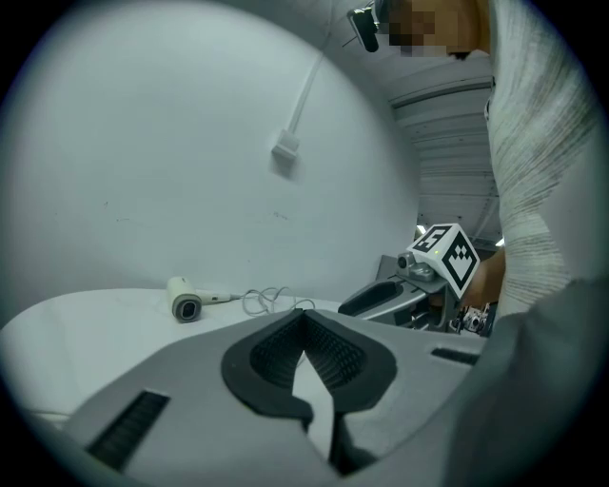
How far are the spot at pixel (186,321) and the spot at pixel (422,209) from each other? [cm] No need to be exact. 476 cm.
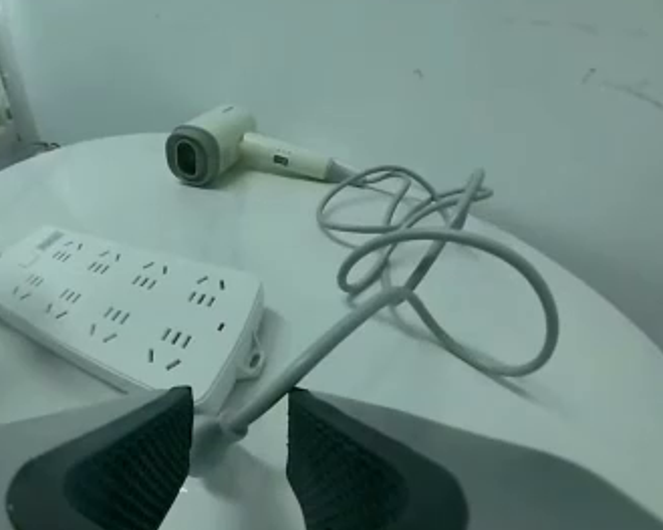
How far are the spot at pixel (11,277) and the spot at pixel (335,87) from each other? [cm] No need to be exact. 39 cm.
